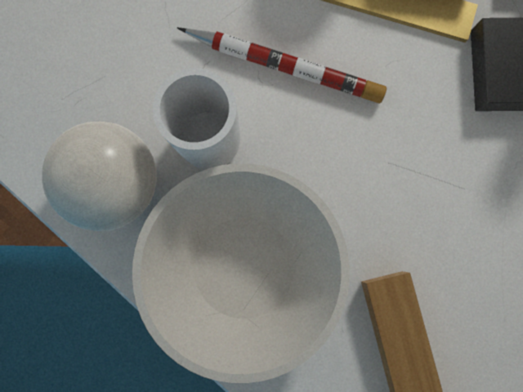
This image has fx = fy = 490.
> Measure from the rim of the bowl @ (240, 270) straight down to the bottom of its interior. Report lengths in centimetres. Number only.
4.5
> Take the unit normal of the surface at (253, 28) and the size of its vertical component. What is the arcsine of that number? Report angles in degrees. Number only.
90
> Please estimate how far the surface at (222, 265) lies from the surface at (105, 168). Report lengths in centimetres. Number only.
10.2
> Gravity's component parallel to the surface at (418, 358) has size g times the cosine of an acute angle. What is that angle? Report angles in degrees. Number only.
90
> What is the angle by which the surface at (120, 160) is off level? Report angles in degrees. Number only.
37
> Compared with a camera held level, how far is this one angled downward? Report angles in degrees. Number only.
84
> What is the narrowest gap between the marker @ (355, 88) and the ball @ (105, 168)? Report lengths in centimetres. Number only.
8.3
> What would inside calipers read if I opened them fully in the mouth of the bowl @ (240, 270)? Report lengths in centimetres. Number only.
11.5
